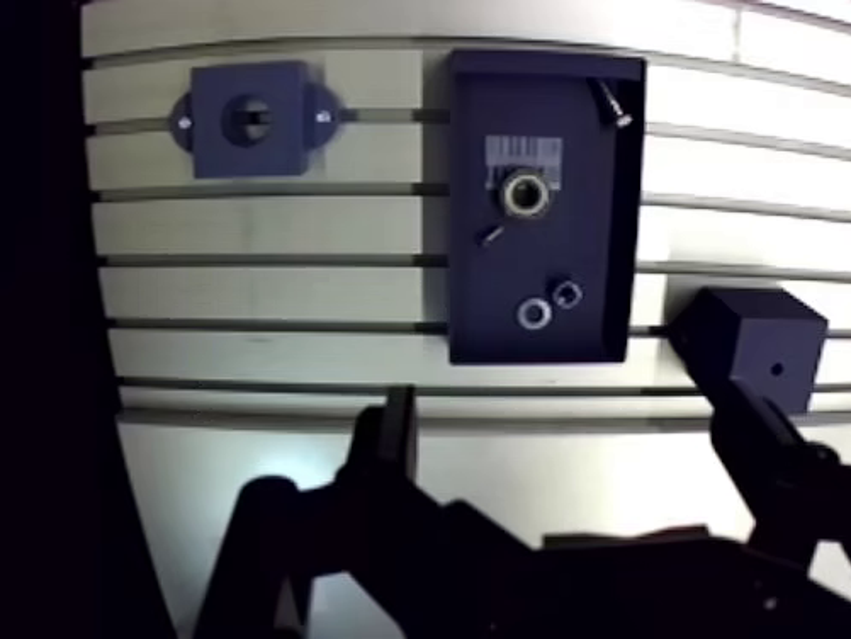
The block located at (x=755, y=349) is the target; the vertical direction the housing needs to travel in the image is down.
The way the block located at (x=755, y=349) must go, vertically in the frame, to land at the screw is up.
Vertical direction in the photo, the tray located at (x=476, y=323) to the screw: up.
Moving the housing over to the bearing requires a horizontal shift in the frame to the right.
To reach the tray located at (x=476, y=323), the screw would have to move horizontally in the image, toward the left.
